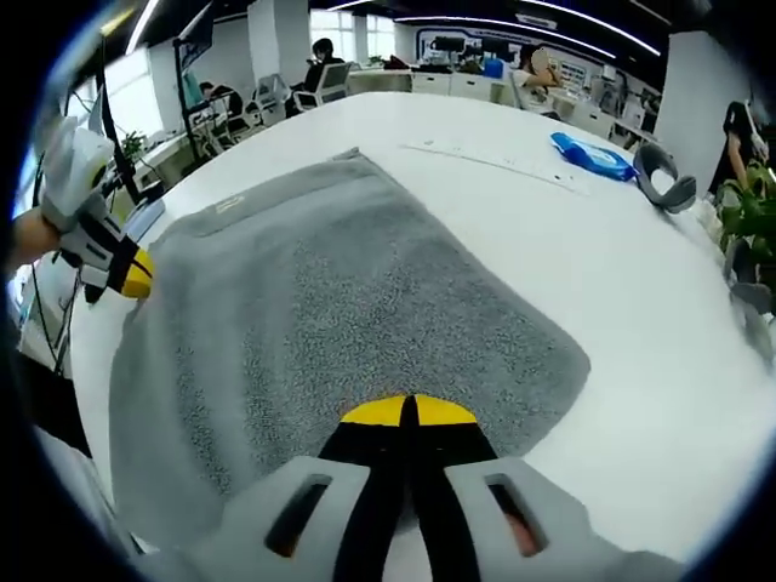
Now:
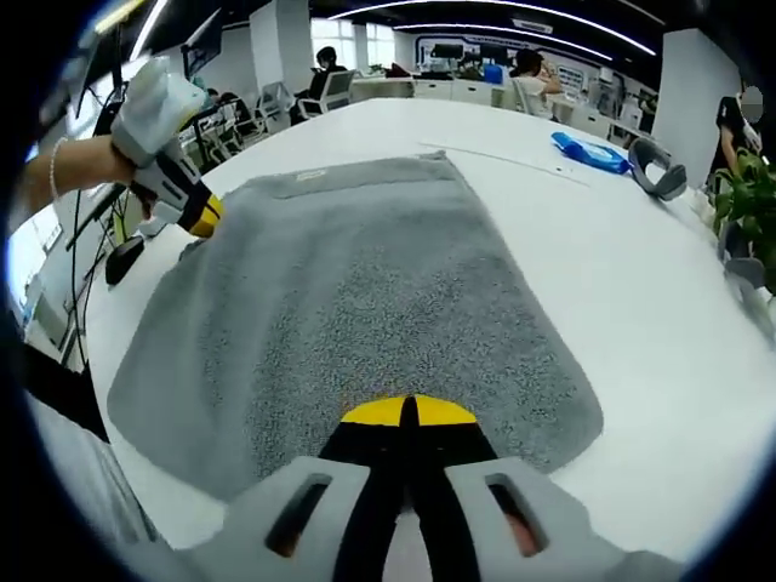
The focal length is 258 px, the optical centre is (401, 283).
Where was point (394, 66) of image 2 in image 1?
[393, 58]
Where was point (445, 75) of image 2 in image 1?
[444, 68]
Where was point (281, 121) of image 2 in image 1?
[277, 113]
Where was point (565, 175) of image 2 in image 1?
[565, 184]
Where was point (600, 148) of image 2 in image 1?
[604, 152]
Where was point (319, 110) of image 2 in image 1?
[314, 103]
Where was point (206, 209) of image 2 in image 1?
moved
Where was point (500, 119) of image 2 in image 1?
[496, 116]
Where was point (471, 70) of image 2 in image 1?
[471, 64]
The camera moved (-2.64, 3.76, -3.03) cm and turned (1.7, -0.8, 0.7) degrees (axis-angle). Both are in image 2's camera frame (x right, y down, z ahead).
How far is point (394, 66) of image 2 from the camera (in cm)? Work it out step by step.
In image 1: (393, 58)
Lens distortion: too large to triangulate
Depth ≈ 261.4 cm
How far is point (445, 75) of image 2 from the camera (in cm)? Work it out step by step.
In image 1: (444, 68)
Lens distortion: too large to triangulate
Depth ≈ 200.9 cm
